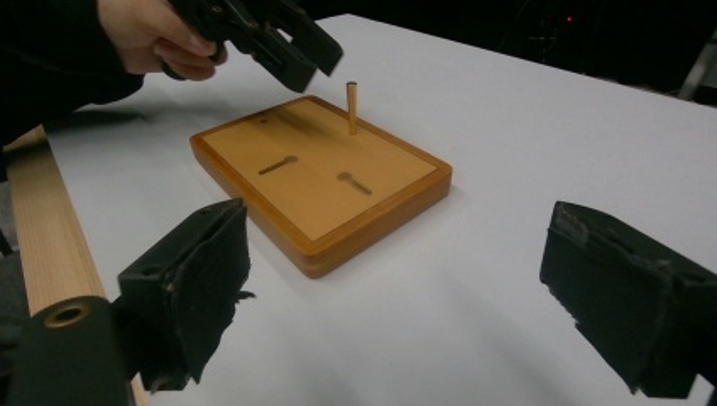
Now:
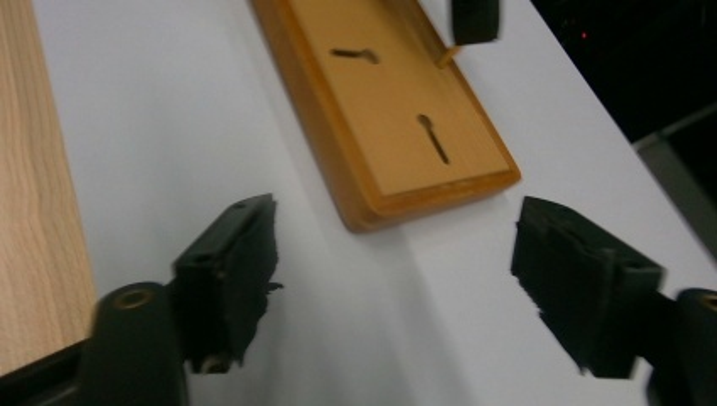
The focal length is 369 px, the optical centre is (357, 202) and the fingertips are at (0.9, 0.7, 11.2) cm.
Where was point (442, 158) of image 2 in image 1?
[365, 192]
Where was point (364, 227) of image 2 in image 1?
[313, 270]
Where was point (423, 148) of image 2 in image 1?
[346, 194]
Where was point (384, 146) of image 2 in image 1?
[310, 209]
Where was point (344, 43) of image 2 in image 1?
[268, 162]
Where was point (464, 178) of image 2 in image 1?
[388, 196]
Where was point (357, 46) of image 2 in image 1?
[279, 158]
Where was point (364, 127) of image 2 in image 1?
[292, 205]
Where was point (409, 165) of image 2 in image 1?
[334, 212]
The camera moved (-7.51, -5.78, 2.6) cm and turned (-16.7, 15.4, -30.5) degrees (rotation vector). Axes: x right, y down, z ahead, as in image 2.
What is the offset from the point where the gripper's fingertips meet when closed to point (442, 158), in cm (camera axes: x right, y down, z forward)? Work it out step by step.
Same point in image 1: (365, 192)
Lens distortion: small
Corrected for the turn = (365, 192) rotated by (16.7, -15.4, 30.5) degrees = (300, 62)
Shift in x = 300 - 442 = -142 px
Pixels from centre = 300 - 357 = -57 px
Depth = (focal length · move right - pixels from centre · move ahead) / shift = (369 · (-7.51) - (-57) · 2.6) / (-142) = (-2771.19 - (-148.2)) / (-142) = -2622.99 / (-142) = 18.5 cm
Right of the camera = (x - centre x) · depth / focal length = (442 - 357) · 18.5 / 369 = 4.3 cm
Down from the camera = (y - centre y) · depth / focal length = (158 - 202) · 18.5 / 369 = -2.2 cm
From the fingertips = (right, down, depth) - fingertips = (4.3, -2.2, 18.5) - (0.9, 0.7, 11.2) = (3.4, -2.9, 7.3) cm
Would the fingertips close on that exact spot? no
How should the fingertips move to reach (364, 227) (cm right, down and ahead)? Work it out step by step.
Same point in image 1: (313, 270)
Lens distortion: small
Corrected for the turn = (313, 270) rotated by (16.7, -15.4, 30.5) degrees = (208, 105)
Shift in x = 208 - 364 = -156 px
Pixels from centre = 208 - 357 = -149 px
Depth = (focal length · move right - pixels from centre · move ahead) / shift = (369 · (-7.51) - (-149) · 2.6) / (-156) = (-2771.19 - (-387.4)) / (-156) = -2383.79 / (-156) = 15.3 cm
Right of the camera = (x - centre x) · depth / focal length = (364 - 357) · 15.3 / 369 = 0.3 cm
Down from the camera = (y - centre y) · depth / focal length = (227 - 202) · 15.3 / 369 = 1.0 cm
From the fingertips = (right, down, depth) - fingertips = (0.3, 1.0, 15.3) - (0.9, 0.7, 11.2) = (-0.6, 0.3, 4.1) cm
Would the fingertips close on that exact spot? no
